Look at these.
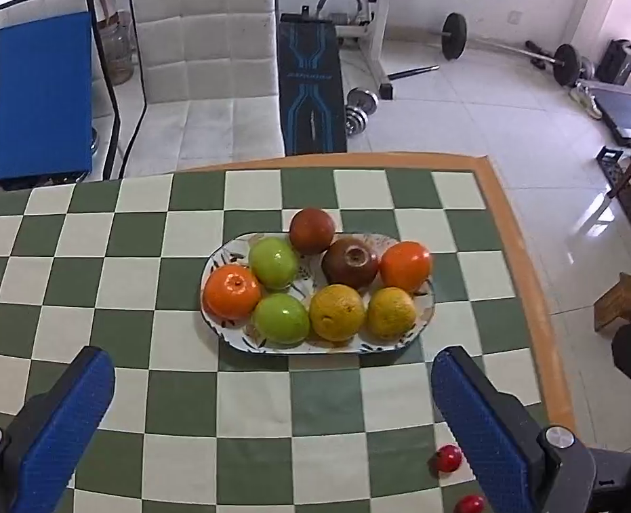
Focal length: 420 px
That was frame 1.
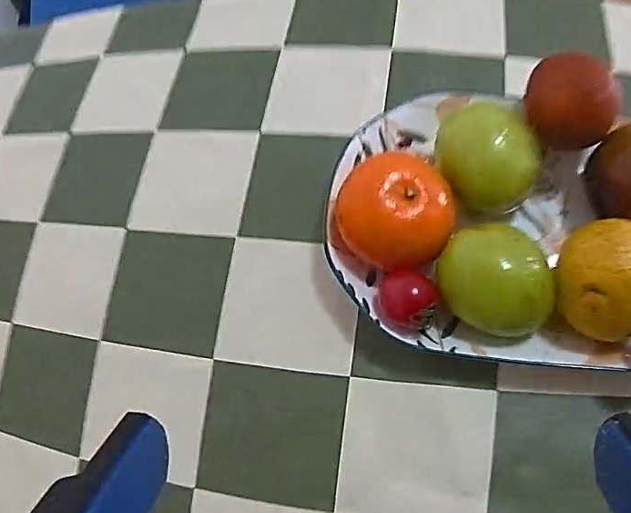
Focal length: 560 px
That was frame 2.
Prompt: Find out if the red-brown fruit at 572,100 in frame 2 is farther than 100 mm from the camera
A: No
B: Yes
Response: B

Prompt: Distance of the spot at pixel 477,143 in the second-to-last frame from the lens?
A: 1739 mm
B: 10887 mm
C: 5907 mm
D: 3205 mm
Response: A

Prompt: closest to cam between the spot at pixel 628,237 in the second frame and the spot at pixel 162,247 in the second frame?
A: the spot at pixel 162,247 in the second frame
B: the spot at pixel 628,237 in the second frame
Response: B

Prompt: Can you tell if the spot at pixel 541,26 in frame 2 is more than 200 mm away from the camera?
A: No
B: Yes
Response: B

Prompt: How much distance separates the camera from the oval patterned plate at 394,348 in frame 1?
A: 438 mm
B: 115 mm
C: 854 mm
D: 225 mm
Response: A

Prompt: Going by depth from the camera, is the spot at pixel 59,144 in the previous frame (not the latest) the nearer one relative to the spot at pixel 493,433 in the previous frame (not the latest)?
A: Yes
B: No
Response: B

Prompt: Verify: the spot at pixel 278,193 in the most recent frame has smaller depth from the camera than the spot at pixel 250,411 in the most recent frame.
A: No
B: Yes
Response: A

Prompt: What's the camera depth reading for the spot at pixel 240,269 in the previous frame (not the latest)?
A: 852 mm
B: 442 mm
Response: B

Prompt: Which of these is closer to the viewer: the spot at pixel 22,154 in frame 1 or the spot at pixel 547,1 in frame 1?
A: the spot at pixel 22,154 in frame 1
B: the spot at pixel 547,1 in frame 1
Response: A

